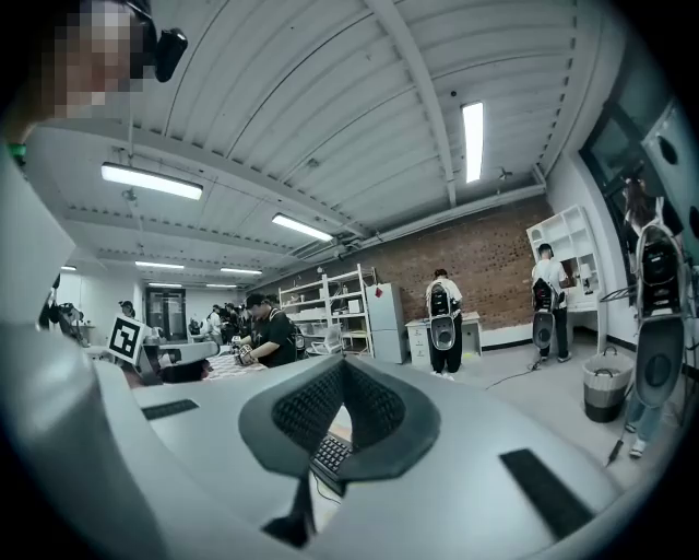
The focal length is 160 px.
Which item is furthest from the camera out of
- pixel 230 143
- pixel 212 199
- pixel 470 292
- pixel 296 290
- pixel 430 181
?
pixel 296 290

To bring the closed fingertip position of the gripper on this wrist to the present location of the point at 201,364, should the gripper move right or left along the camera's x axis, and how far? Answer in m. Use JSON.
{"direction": "left", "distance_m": 0.256}

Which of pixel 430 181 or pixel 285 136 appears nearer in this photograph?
pixel 285 136

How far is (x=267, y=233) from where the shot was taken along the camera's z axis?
11.007ft

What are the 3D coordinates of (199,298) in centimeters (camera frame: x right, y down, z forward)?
(-557.5, 86.5, 502.9)

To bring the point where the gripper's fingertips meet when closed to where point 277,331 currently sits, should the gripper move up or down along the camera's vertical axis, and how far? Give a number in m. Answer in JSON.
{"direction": "down", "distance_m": 0.491}

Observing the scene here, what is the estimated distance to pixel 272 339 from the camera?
143.7 centimetres

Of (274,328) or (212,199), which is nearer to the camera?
(274,328)

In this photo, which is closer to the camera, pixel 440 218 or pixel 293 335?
pixel 293 335

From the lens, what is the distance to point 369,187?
2.394 meters

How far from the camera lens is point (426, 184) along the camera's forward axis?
235.6 centimetres

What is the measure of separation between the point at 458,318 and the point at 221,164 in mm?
3589

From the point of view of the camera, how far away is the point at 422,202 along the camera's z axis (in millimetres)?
2894

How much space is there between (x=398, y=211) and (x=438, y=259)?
127.4cm

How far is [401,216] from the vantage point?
3.362 meters

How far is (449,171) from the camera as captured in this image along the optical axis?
1800mm

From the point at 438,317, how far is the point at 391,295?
1.020 metres

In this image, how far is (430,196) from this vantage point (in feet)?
8.844

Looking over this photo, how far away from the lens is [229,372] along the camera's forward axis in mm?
1045

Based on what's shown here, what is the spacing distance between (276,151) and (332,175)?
80.1cm

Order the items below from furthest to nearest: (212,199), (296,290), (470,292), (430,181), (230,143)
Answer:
(296,290), (470,292), (430,181), (212,199), (230,143)

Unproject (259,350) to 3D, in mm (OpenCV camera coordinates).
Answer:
(-800, 695, 1347)

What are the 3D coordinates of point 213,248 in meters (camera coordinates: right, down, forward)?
(-3.360, -0.671, 3.506)

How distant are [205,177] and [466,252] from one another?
172.08 inches

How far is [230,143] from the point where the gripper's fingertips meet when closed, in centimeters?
221.4

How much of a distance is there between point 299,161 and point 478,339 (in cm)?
367.4

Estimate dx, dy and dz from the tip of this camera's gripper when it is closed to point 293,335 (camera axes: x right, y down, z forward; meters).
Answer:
(-0.529, 0.555, 1.473)
